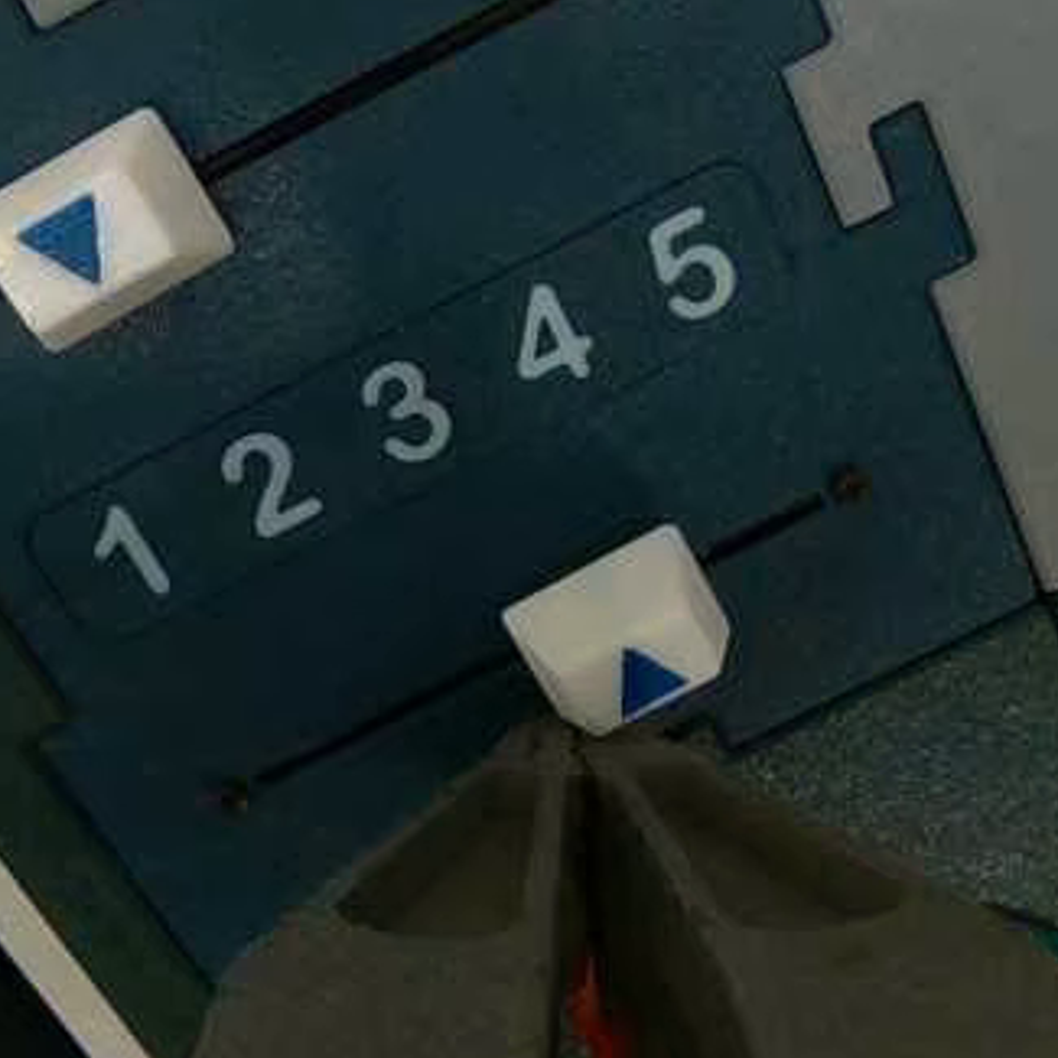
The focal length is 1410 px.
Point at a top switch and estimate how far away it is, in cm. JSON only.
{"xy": [92, 236], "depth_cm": 11.4}
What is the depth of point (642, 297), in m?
0.14
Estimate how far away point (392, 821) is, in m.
0.15
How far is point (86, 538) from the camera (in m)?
0.14
